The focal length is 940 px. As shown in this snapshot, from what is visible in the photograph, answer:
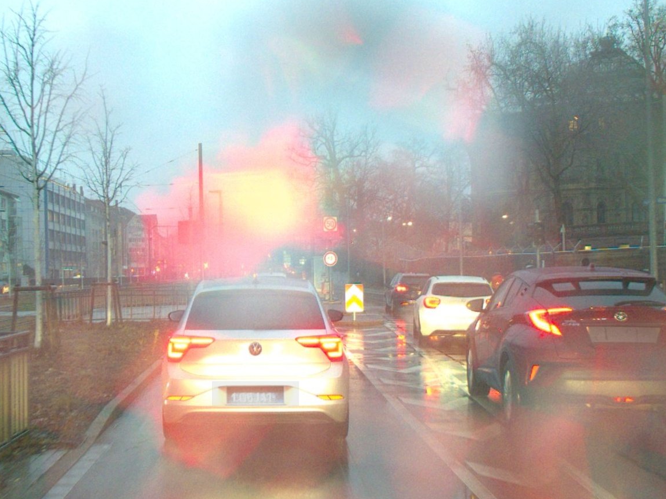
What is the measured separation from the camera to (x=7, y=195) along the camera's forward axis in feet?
22.9

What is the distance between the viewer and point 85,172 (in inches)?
279

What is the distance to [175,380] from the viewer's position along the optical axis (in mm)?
7763

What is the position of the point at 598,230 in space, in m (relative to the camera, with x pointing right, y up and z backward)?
(2.32, 0.15, -8.31)

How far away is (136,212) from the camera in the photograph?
7.31 metres

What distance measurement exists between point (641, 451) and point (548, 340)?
3.86 feet

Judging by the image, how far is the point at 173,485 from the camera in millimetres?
7542

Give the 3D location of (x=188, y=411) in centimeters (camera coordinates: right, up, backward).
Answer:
(-120, -128, -772)

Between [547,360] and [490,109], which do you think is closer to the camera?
[547,360]

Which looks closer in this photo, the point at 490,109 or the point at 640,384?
the point at 640,384

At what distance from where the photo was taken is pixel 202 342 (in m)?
7.83

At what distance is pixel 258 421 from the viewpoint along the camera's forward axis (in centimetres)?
770

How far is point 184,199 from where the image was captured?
7463 millimetres

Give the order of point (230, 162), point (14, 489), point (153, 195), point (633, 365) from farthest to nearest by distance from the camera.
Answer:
point (633, 365)
point (230, 162)
point (153, 195)
point (14, 489)

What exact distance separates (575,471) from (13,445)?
475 cm

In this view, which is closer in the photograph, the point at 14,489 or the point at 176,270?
the point at 14,489

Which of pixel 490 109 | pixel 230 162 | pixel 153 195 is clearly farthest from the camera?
pixel 490 109

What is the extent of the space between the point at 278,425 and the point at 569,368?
103 inches

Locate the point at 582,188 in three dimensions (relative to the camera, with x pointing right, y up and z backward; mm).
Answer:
(2196, 507, -8374)

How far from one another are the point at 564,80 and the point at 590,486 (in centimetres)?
5484

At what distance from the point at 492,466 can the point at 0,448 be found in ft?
12.4

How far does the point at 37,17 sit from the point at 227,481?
377 cm

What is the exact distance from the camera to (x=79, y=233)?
718cm
